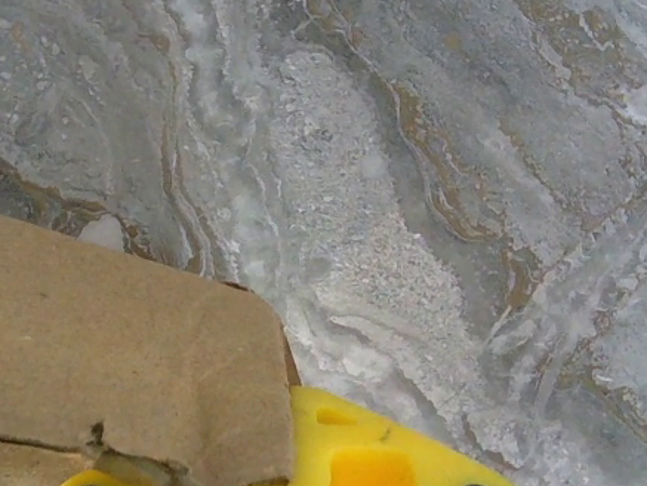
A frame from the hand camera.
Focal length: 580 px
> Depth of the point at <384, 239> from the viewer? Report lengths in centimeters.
The camera is 27.9 centimeters from the point at <384, 239>.
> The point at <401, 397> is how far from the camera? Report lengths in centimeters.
Roughly 28.3 centimeters.
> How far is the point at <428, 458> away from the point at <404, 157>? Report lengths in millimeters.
I get 220 millimeters.
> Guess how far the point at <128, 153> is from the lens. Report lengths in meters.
The camera is 0.250 meters from the point at <128, 153>.
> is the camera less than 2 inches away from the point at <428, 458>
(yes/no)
No
